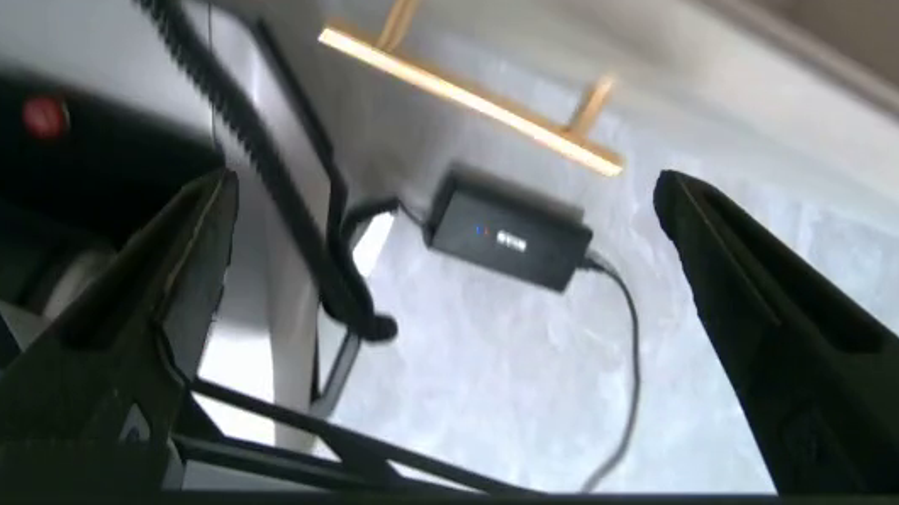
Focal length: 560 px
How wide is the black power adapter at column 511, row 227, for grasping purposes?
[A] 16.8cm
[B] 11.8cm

B

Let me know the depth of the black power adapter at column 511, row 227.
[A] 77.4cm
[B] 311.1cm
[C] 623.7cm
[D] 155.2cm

A

